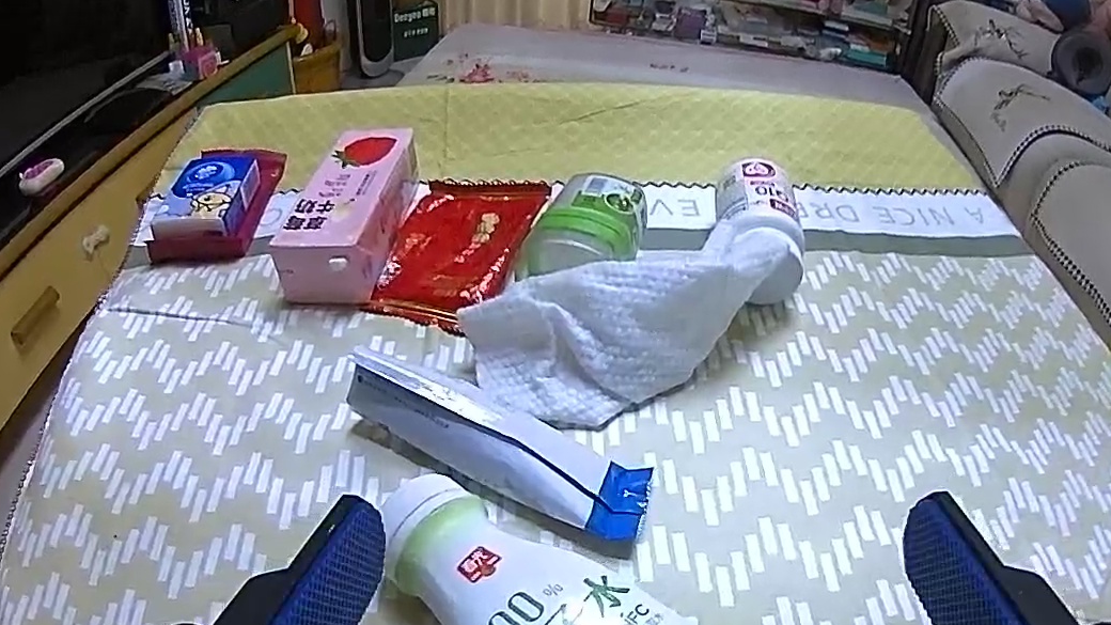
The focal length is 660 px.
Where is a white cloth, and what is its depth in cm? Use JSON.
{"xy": [632, 313], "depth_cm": 27.4}
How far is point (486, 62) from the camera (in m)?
2.100
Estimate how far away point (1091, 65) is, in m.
1.732
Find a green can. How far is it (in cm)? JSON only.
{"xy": [590, 228], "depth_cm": 30.5}
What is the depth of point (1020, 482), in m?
0.271
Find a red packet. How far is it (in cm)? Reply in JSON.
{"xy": [456, 249], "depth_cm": 35.3}
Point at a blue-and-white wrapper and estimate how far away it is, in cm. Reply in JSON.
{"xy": [494, 441], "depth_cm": 23.8}
